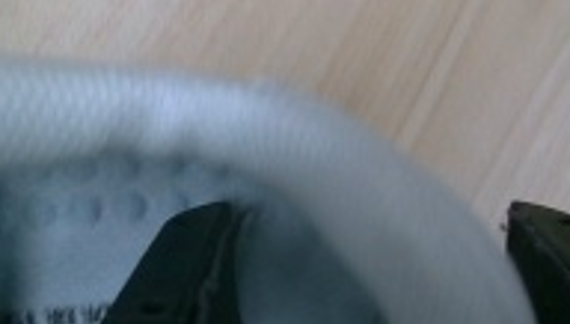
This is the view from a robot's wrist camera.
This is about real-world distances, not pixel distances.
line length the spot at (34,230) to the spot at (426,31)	10 cm.
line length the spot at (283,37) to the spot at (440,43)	4 cm.
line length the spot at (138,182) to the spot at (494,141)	9 cm.
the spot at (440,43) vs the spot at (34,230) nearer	The spot at (34,230).
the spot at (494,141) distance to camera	15 cm.
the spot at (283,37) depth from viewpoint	15 cm.
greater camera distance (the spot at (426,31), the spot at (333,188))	The spot at (426,31).
